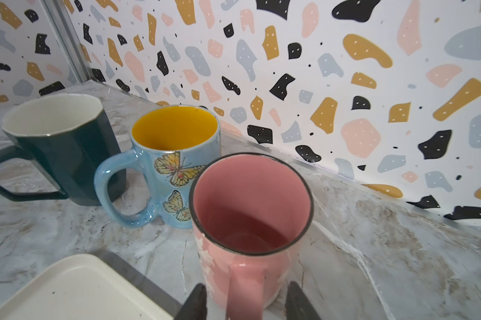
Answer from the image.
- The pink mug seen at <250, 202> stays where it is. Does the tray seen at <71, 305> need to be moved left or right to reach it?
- right
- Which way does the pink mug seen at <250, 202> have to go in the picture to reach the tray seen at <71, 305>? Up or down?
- down
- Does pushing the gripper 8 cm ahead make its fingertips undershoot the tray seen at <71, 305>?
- no
